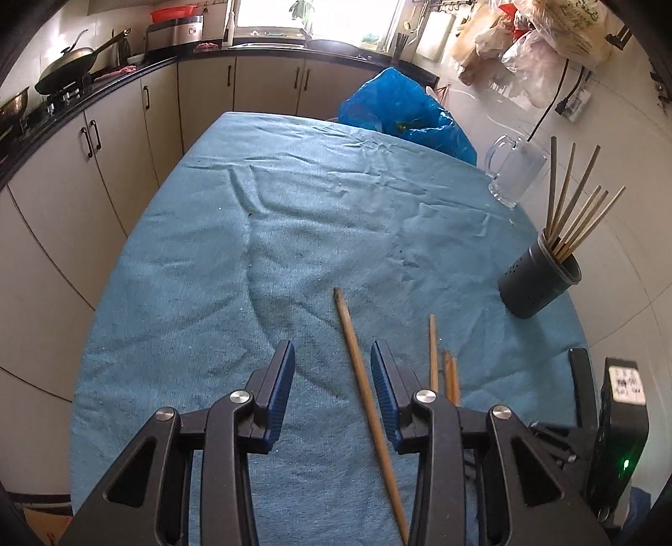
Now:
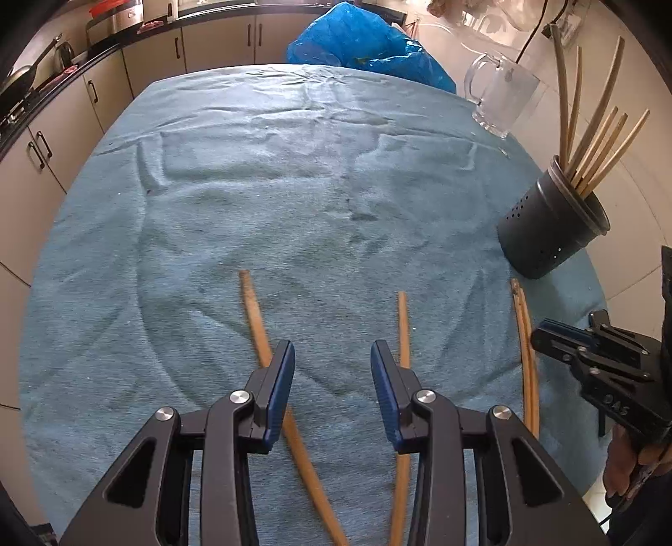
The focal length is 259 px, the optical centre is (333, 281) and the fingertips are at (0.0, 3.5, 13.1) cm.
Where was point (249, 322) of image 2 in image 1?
[341, 321]
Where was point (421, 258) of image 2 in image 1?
[446, 296]
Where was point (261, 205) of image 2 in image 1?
[343, 245]
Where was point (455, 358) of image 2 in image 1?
[465, 362]
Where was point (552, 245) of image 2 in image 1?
[536, 293]
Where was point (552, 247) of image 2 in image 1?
[537, 295]
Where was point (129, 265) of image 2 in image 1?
[240, 267]
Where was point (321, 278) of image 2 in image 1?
[384, 300]
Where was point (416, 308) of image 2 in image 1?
[441, 327]
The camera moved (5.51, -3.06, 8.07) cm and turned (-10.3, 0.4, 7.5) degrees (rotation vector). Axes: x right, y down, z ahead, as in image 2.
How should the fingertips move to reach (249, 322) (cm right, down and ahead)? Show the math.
In image 1: (341, 321)
Lens distortion: small
Corrected for the turn = (341, 321) rotated by (10.3, -0.4, -7.5) degrees = (341, 273)
Parallax in x = 341 - 249 = 92 px
Pixels from centre = 341 - 333 = 8 px
Depth = (focal length * move right - pixels from centre * move ahead) / parallax = (259 * 5.51 - 8 * 8.07) / 92 = (1427.09 - 64.56) / 92 = 1362.53 / 92 = 14.8 cm
Right of the camera ~ -5.1 cm
Down from the camera ~ 2.5 cm
From the fingertips = (right, down, depth) - fingertips = (-5.1, 2.5, 14.8) - (0.0, 3.5, 13.1) = (-5.1, -1.0, 1.7) cm
Between the fingers? no
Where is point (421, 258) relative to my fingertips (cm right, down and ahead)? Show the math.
In image 1: (446, 296)
Lens distortion: too large to triangulate
Estimated depth ~ 18.7 cm
Right of the camera ~ 6.7 cm
Down from the camera ~ -1.8 cm
From the fingertips = (right, down, depth) - fingertips = (6.7, -1.8, 18.7) - (0.0, 3.5, 13.1) = (6.7, -5.3, 5.6) cm
Between the fingers? no
